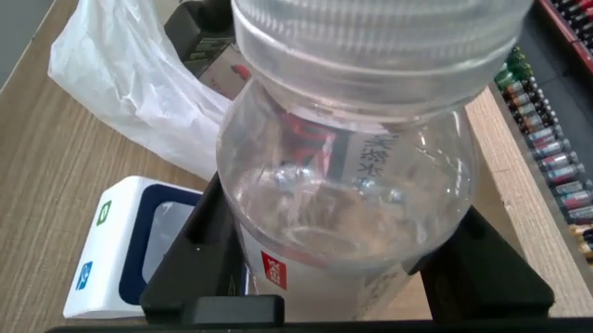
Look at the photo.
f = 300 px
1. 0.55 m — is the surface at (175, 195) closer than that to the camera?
yes
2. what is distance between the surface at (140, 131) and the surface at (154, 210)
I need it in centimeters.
about 9.3 cm
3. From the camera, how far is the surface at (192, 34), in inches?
about 11.4 in
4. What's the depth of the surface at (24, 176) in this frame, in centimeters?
about 24.0 cm
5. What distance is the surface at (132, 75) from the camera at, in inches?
about 9.5 in
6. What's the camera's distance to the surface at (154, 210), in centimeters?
about 23.8 cm
